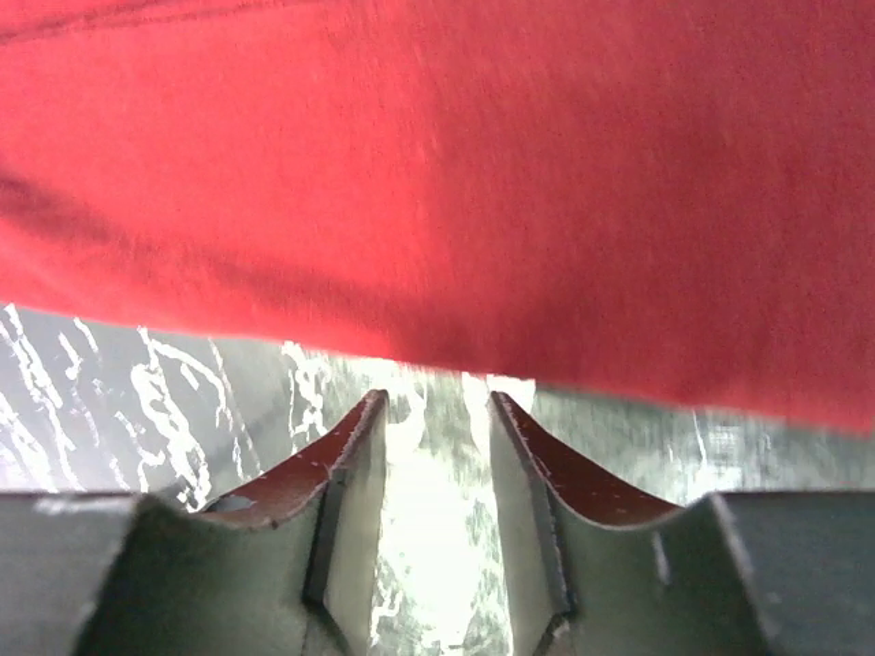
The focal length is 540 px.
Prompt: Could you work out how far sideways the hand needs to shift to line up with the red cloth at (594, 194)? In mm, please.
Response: right 37 mm

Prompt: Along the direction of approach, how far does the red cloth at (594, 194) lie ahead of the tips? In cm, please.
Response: 2.2 cm

